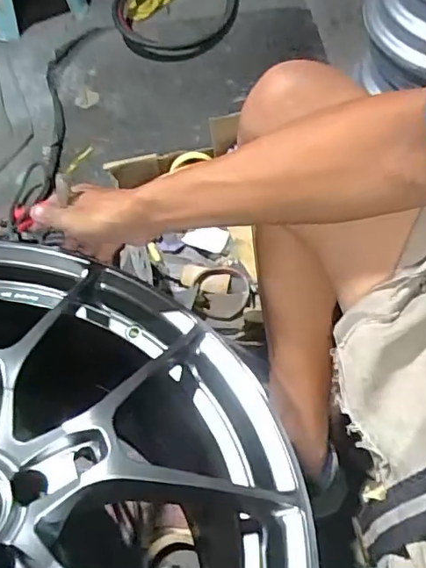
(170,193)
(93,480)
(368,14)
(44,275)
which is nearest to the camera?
(93,480)

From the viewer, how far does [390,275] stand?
0.43 m

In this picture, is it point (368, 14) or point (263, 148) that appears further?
point (368, 14)

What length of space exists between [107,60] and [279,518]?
3.459 ft

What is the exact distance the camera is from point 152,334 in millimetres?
566

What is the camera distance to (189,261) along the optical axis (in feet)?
2.76

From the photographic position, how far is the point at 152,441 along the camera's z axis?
0.71 metres

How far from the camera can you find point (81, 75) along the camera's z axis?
3.764 ft

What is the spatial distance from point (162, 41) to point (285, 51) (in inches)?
11.77

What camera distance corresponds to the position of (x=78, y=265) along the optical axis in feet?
1.86

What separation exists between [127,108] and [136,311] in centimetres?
65.8

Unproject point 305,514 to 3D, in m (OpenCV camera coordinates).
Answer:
(0.071, 0.178, 0.428)

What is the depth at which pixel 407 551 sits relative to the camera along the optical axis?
0.39 metres

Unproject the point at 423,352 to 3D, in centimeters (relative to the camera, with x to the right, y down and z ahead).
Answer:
(16.2, 5.2, 42.0)

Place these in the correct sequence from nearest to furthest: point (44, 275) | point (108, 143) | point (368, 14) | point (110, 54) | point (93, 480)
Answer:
point (93, 480), point (44, 275), point (368, 14), point (108, 143), point (110, 54)

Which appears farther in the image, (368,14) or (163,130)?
(163,130)

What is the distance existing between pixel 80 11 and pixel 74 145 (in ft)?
1.51

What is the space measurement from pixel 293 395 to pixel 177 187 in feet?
0.91

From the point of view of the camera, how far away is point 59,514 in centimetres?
39.9

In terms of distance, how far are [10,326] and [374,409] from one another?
1.321ft

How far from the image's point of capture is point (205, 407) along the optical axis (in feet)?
1.73

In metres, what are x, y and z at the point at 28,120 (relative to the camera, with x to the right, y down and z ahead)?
(-0.381, -0.338, 1.074)

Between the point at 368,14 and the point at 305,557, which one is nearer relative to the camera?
the point at 305,557
